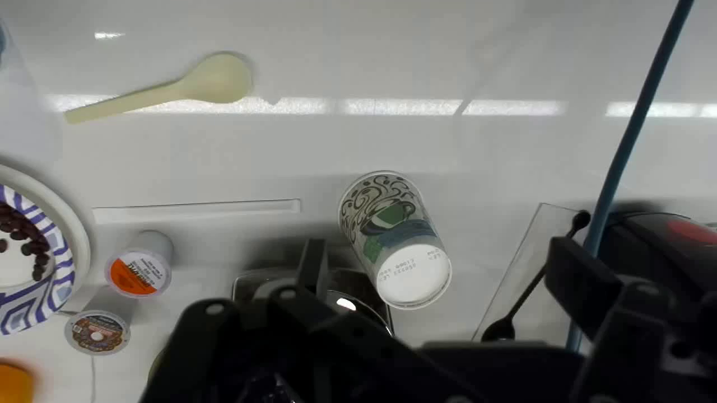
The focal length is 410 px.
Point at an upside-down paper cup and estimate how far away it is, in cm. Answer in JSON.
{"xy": [392, 240], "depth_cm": 30.9}
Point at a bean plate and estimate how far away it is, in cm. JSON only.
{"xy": [46, 277], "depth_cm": 35.9}
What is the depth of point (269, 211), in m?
0.385
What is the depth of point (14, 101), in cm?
30.7
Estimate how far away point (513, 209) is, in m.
0.435
